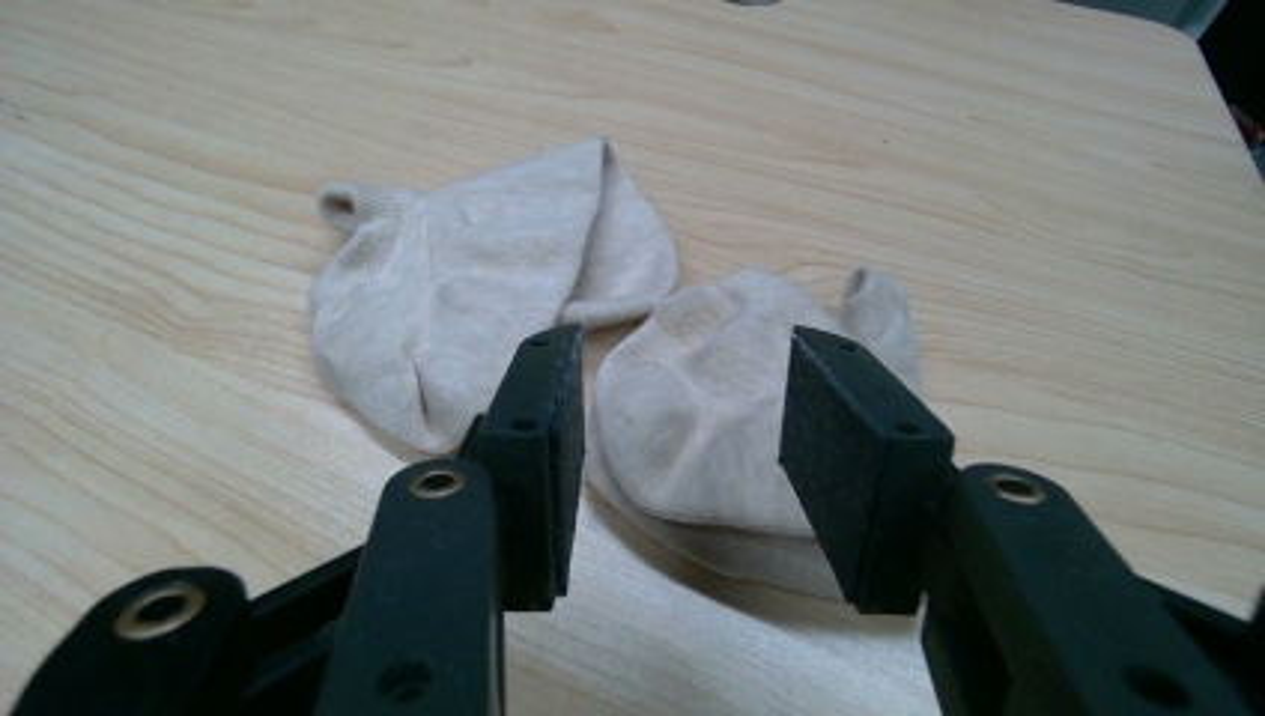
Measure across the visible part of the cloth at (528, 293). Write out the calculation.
Actual size ≈ 10.3 cm
Endpoints: (314, 332), (675, 267)
Size in pixels = √((675 - 314)² + (332 - 267)²) = 367 px
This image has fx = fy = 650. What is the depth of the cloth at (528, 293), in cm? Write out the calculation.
Depth = focal length · actual size / size in pixels = 650 · 10.3 / 367 = 18.2 cm
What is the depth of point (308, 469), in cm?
15.6
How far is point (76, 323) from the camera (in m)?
0.178
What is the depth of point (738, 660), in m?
0.136
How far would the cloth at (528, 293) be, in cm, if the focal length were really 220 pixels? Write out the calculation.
Depth = focal length · actual size / size in pixels = 220 · 10.3 / 367 = 6.2 cm
